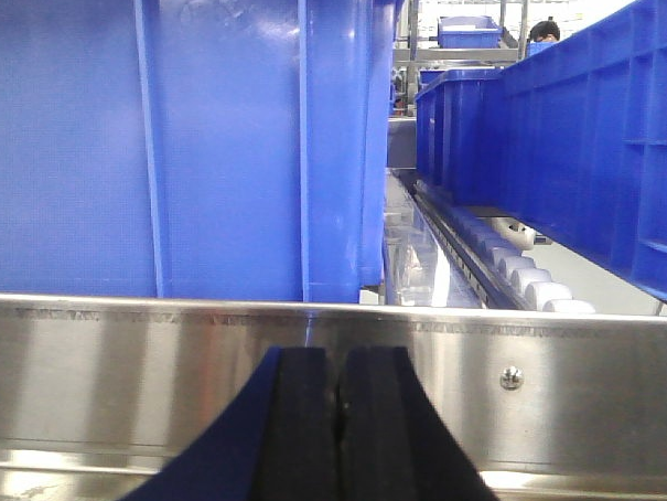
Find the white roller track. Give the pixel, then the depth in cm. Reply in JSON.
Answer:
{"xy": [516, 276], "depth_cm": 37.6}

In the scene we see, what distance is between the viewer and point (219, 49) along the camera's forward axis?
227 mm

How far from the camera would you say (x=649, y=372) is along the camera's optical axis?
0.22m

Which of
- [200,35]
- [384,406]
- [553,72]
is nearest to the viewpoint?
[384,406]

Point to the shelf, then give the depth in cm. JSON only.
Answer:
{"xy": [153, 363], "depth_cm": 23.6}

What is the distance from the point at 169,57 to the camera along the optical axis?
227 mm

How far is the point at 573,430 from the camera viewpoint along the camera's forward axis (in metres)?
0.23

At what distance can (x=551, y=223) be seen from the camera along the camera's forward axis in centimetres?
45.7

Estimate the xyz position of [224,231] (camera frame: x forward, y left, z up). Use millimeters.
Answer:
(248, 50, 9)

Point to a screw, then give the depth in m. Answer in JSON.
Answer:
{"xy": [513, 375], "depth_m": 0.227}

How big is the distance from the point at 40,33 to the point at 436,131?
0.64 metres

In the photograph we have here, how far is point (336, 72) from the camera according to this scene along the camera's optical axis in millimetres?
228

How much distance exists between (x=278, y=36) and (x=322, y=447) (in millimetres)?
187

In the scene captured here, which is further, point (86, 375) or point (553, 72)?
point (553, 72)

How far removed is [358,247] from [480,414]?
8.7 centimetres

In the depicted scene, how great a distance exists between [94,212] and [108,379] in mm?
74

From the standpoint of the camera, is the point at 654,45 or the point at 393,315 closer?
the point at 393,315

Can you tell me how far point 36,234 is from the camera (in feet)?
0.81

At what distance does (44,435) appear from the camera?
238 mm

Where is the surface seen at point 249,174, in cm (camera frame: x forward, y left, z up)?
(24.1, 3.7, 3.4)
